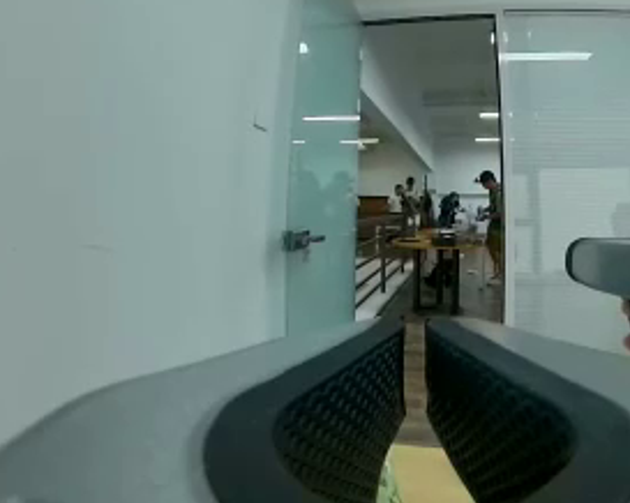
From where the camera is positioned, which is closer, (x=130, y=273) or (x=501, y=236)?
(x=130, y=273)

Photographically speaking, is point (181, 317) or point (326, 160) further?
point (326, 160)

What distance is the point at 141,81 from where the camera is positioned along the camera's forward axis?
755mm

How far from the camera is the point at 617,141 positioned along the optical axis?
140.9 cm

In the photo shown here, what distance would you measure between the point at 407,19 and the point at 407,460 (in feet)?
7.22

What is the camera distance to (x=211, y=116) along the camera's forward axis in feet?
3.26

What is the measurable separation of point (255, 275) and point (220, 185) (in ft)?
1.20

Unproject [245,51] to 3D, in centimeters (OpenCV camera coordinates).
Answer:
(-26.6, -65.1, 107.2)

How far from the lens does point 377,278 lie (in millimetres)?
4193

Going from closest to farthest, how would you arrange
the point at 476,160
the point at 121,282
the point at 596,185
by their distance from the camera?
1. the point at 121,282
2. the point at 596,185
3. the point at 476,160

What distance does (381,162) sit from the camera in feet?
12.08

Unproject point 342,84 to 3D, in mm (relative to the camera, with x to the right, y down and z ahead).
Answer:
(118, -879, 1713)

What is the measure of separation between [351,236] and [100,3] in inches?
62.82

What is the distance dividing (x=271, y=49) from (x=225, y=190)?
575 millimetres

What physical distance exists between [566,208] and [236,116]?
174.2 cm

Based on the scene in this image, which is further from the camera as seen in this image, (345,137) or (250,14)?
(345,137)

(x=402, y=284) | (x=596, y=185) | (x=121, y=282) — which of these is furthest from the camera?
(x=402, y=284)

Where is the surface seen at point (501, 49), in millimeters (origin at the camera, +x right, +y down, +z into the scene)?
(1061, -1153, 1583)

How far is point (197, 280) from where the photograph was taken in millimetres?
1044

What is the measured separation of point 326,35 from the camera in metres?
1.48

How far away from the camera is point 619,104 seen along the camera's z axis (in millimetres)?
1357

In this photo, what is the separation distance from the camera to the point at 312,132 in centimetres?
147.3

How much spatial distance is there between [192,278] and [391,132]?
2648 mm
